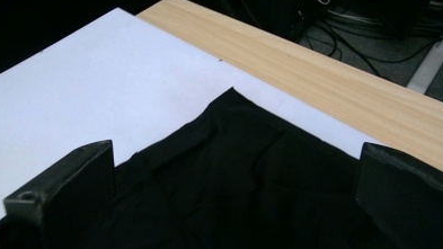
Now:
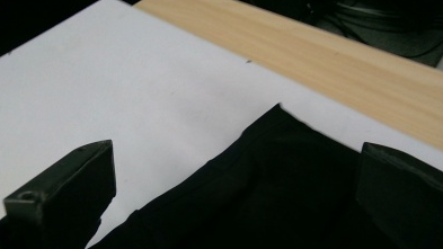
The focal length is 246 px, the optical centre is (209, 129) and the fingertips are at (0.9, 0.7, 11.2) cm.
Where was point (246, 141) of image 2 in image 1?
[209, 110]
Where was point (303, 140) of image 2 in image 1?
[246, 110]
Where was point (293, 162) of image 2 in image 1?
[238, 124]
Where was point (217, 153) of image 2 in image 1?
[192, 120]
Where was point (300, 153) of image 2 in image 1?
[243, 118]
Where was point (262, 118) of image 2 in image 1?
[220, 96]
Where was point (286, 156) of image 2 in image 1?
[234, 120]
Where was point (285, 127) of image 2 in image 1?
[235, 102]
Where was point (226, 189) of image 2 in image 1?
[194, 139]
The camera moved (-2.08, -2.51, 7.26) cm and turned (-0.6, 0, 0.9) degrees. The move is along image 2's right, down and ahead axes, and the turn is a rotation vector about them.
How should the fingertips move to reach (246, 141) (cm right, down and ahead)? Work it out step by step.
In image 1: (209, 110)
Lens distortion: small
With the camera's turn undone = (209, 110) rotated by (0.6, 0, -0.9) degrees = (209, 107)
Disparity in x = 209 − 246 = -37 px
Pixels from centre = 209 − 209 = 0 px
Depth = (focal length × move right − pixels from centre × move ahead) / disparity = (246 × (-2.08) − 0 × 7.26) / (-37) = (-511.68 − 0) / (-37) = -511.68 / (-37) = 13.8 cm
Right of the camera = (x − centre x) × depth / focal length = (246 − 209) × 13.8 / 246 = 2.1 cm
Down from the camera = (y − centre y) × depth / focal length = (141 − 129) × 13.8 / 246 = 0.7 cm
Offset = (right, down, depth) − fingertips = (2.1, 0.7, 13.8) − (0.9, 0.7, 11.2) = (1.2, 0.0, 2.6) cm
Between the fingers? no
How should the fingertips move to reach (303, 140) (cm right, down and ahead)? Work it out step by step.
In image 1: (246, 110)
Lens distortion: small
With the camera's turn undone = (246, 110) rotated by (0.6, 0, -0.9) degrees = (246, 107)
Disparity in x = 246 − 303 = -57 px
Pixels from centre = 246 − 209 = 37 px
Depth = (focal length × move right − pixels from centre × move ahead) / disparity = (246 × (-2.08) − 37 × 7.26) / (-57) = (-511.68 − 268.62) / (-57) = -780.3 / (-57) = 13.7 cm
Right of the camera = (x − centre x) × depth / focal length = (303 − 209) × 13.7 / 246 = 5.2 cm
Down from the camera = (y − centre y) × depth / focal length = (140 − 129) × 13.7 / 246 = 0.6 cm
Offset = (right, down, depth) − fingertips = (5.2, 0.6, 13.7) − (0.9, 0.7, 11.2) = (4.3, -0.1, 2.5) cm
Between the fingers? no
